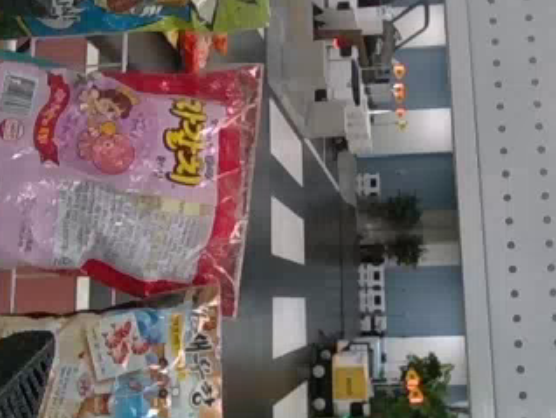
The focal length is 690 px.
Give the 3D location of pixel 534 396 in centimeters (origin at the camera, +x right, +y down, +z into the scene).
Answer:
(16.3, 11.9, 43.4)

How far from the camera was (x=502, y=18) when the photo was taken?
47.5 centimetres

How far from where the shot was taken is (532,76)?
465 millimetres

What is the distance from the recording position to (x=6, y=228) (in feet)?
1.369

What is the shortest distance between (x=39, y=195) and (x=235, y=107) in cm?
14.6

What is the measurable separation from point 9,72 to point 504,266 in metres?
0.339

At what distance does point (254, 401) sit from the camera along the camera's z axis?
546.0 cm

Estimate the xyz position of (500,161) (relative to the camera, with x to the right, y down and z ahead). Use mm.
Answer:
(152, -32, 461)

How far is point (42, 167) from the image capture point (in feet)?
1.392

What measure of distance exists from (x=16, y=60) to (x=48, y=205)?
0.098m

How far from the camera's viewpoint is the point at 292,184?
726.2 centimetres

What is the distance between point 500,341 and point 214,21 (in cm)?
30.7

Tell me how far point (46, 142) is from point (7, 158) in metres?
0.024

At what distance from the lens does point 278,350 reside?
20.732ft

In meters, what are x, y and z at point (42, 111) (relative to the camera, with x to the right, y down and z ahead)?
(-0.144, -0.061, 0.428)

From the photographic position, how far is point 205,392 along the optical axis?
448mm

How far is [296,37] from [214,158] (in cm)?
682.0

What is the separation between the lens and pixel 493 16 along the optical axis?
0.477 meters
